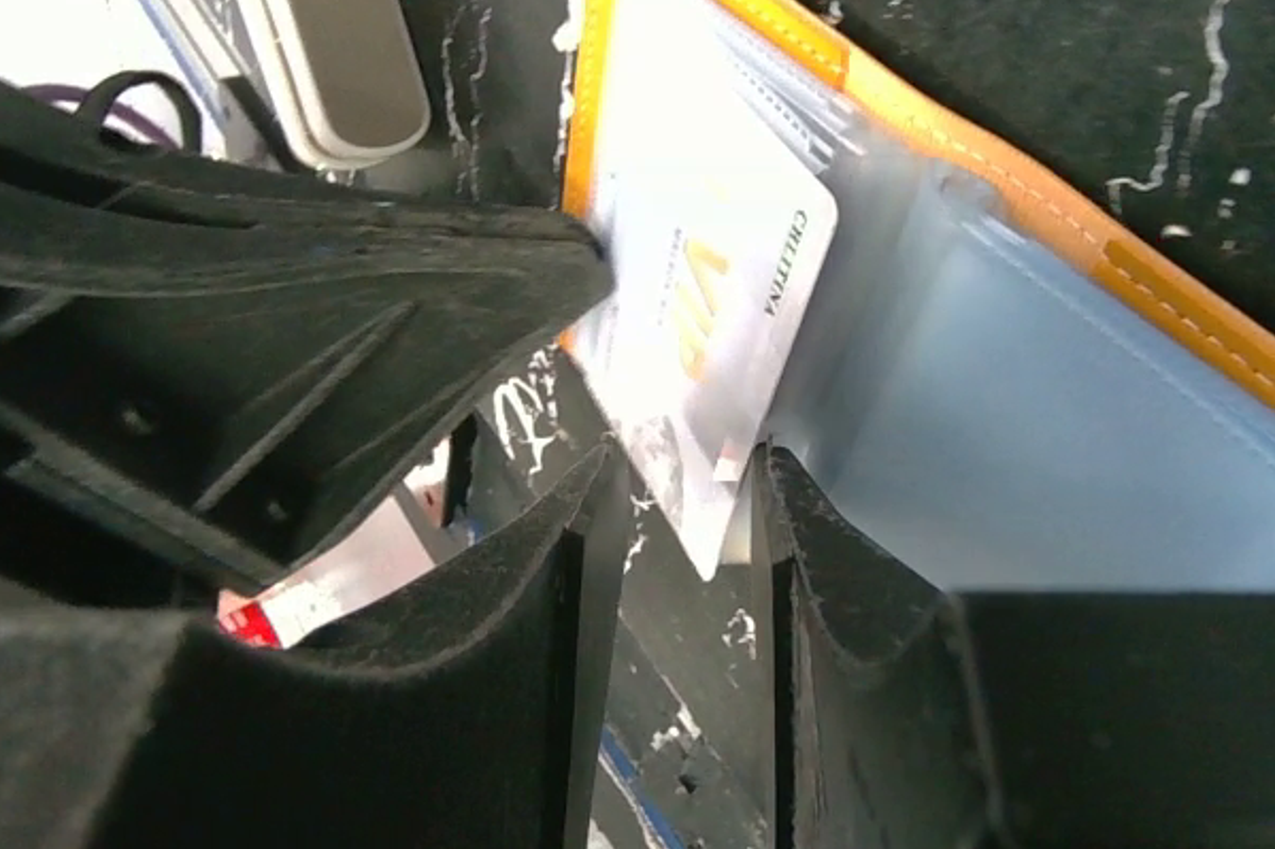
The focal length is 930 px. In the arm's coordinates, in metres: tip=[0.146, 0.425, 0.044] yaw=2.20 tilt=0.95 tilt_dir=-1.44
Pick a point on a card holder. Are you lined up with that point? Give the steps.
Card holder: at (1148, 411)
Going straight down, the gripper lands at: (718, 447)
Offset right in the picture ≈ 0.064 m
Offset up in the picture ≈ 0.032 m
Picture right, in the arm's axes = (cos(yaw), sin(yaw)) = (cos(2.20), sin(2.20)) = (-0.589, 0.808)
Picture up, in the arm's axes = (-sin(yaw), cos(yaw)) = (-0.808, -0.589)
Move = offset right × picture right + offset up × picture up = 0.064 × (-0.589, 0.808) + 0.032 × (-0.808, -0.589) = (-0.064, 0.033) m
Goal = tip + move = (0.146, 0.425) + (-0.064, 0.033) = (0.082, 0.458) m
Distance to move = √((-0.064)² + 0.033²) = 0.072 m
Lined up (within 0.02 m)? 0.072 ≥ 0.02, so no
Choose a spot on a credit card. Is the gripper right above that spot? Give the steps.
Credit card: at (714, 335)
Going straight down, the gripper lands at: (718, 447)
Offset right in the picture ≈ -0.002 m
Offset up in the picture ≈ 0.019 m
Picture right, in the arm's axes = (cos(yaw), sin(yaw)) = (cos(2.20), sin(2.20)) = (-0.589, 0.808)
Picture up, in the arm's axes = (-sin(yaw), cos(yaw)) = (-0.808, -0.589)
Move = offset right × picture right + offset up × picture up = -0.002 × (-0.589, 0.808) + 0.019 × (-0.808, -0.589) = (-0.014, -0.013) m
Goal = tip + move = (0.146, 0.425) + (-0.014, -0.013) = (0.132, 0.412) m
Distance to move = √((-0.014)² + (-0.013)²) = 0.019 m
Lined up (within 0.02 m)? 0.019 < 0.02, so yes
